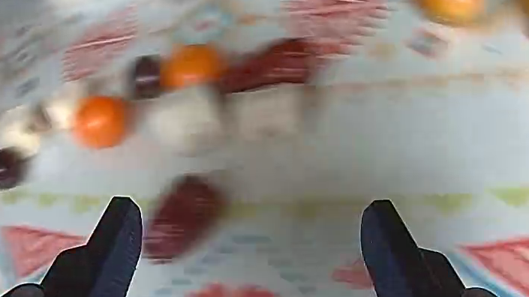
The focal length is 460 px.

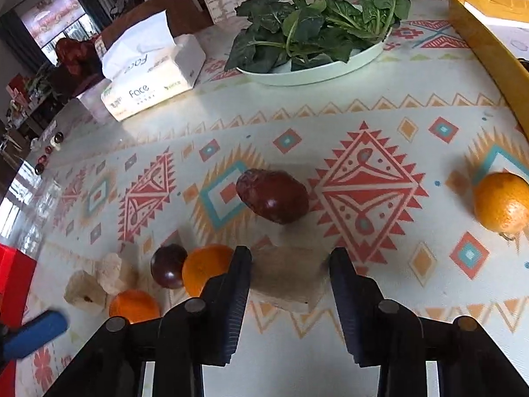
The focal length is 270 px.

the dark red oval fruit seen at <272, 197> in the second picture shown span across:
2.8 centimeters
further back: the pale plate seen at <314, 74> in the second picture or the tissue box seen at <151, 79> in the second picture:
the tissue box
